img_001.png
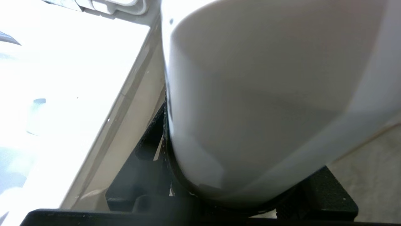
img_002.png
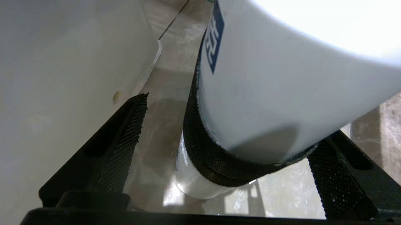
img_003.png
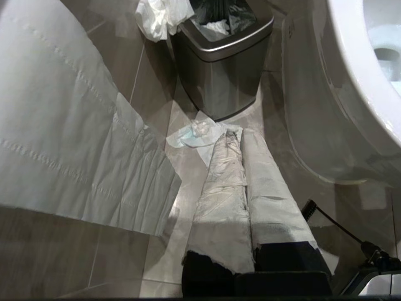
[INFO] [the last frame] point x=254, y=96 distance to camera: 77 cm.
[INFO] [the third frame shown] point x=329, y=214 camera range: 67 cm.
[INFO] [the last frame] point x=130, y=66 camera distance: 49 cm.
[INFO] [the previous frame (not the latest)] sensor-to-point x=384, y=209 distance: 6 cm.
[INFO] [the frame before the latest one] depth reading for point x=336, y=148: 8 cm.
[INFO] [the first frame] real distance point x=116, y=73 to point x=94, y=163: 13 cm.
